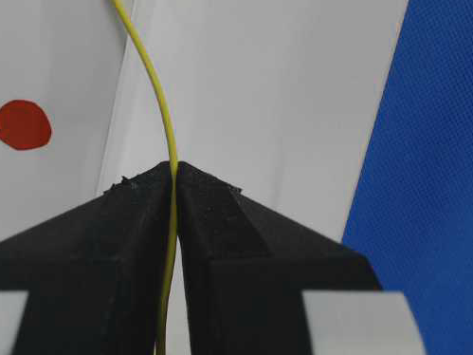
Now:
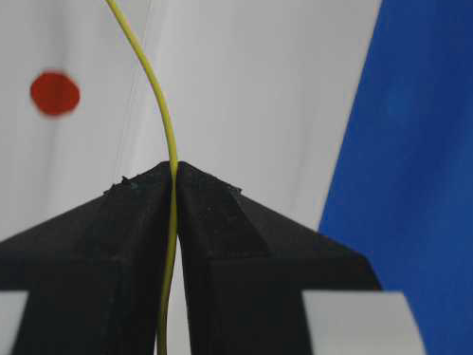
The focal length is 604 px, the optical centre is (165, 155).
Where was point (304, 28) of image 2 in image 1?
out of view
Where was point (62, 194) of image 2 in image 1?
[57, 27]
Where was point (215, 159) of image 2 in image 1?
[243, 13]
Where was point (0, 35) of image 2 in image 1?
out of view
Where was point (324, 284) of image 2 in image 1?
on the gripper
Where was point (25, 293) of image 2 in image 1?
on the gripper
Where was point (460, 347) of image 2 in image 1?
out of view
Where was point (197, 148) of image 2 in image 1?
out of view
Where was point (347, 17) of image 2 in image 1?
out of view
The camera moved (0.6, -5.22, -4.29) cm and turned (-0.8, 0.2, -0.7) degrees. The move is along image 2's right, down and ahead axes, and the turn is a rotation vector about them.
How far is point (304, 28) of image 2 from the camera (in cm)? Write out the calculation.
Same point in image 1: out of view, so can't triangulate
Depth by eye ≈ 23.3 cm
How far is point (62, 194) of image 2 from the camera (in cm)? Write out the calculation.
Same point in image 1: (57, 27)
Lens distortion: small
Corrected for the turn = (57, 27) rotated by (0.8, -0.2, 0.7) degrees = (56, 17)
Shift in y = 17 - 194 = -177 px
Pixels from centre = 17 - 155 = -138 px
Depth = (focal length × move down - pixels from centre × move ahead) / shift = (604 × (-5.22) - (-138) × (-4.29)) / (-177) = (-3152.88 - 592.02) / (-177) = -3744.9 / (-177) = 21.2 cm
